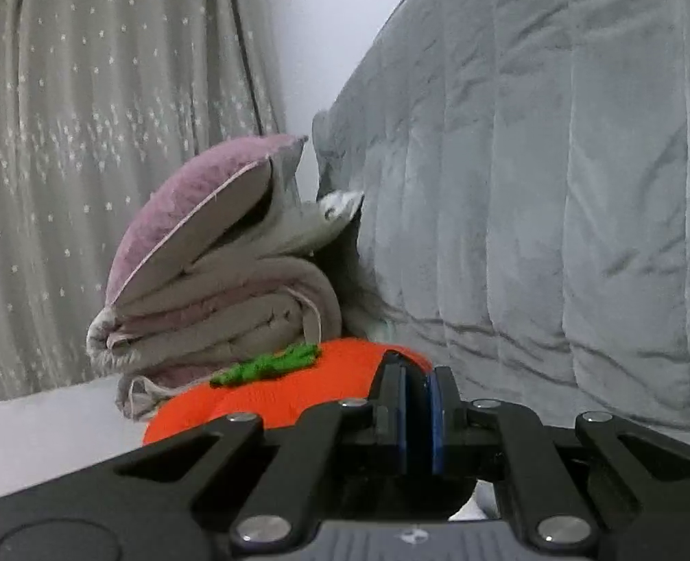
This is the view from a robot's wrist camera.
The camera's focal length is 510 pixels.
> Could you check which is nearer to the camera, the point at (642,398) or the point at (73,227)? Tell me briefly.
The point at (642,398) is closest.
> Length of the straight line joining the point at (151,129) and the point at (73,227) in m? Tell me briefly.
Best guess: 0.62 m.
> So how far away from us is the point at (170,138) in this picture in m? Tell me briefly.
About 2.38 m.
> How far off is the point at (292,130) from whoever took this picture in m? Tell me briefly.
It's 2.44 m away.
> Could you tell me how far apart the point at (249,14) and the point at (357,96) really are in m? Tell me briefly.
I'd say 1.71 m.
